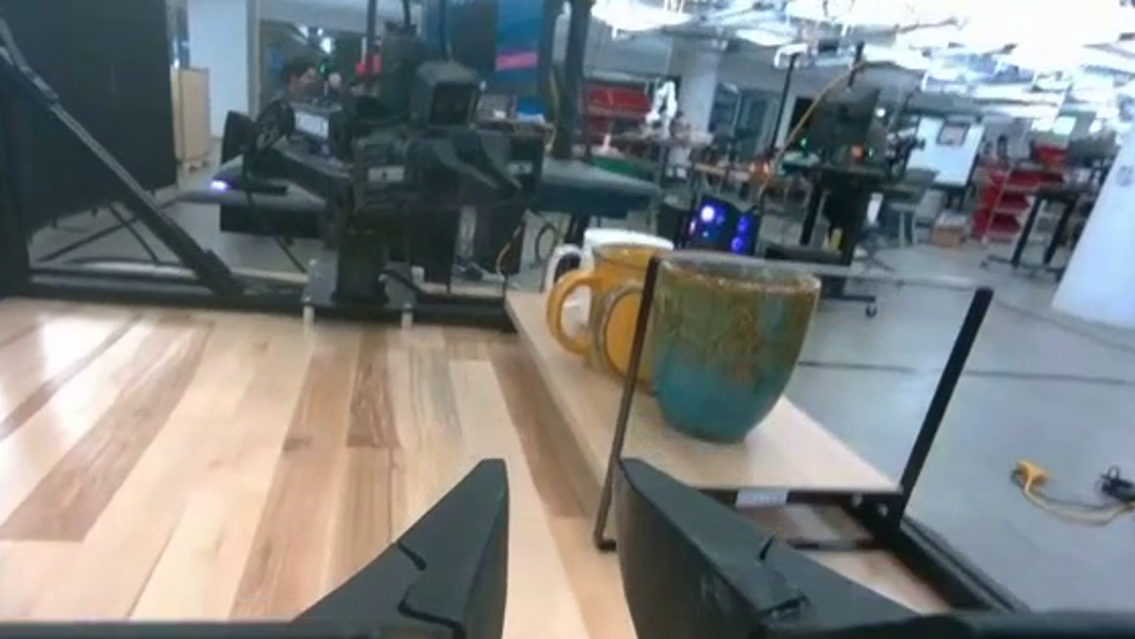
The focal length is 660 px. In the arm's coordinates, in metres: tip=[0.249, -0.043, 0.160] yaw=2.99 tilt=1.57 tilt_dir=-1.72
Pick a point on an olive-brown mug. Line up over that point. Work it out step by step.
Olive-brown mug: at (726, 347)
Where the gripper would land: below the picture
Offset right in the picture ≈ 0.145 m
Offset up in the picture ≈ 0.299 m
Picture right, in the arm's axes = (cos(yaw), sin(yaw)) = (cos(2.99), sin(2.99)) = (-0.989, 0.151)
Picture up, in the arm's axes = (-sin(yaw), cos(yaw)) = (-0.151, -0.989)
Move = offset right · picture right + offset up · picture up = 0.145 · (-0.989, 0.151) + 0.299 · (-0.151, -0.989) = (-0.189, -0.274) m
New position = tip + move = (0.249, -0.043) + (-0.189, -0.274) = (0.060, -0.317) m
Distance to move = √((-0.189)² + (-0.274)²) = 0.333 m
Lined up to begin with (within 0.02 m)? 0.333 ≥ 0.02, so no
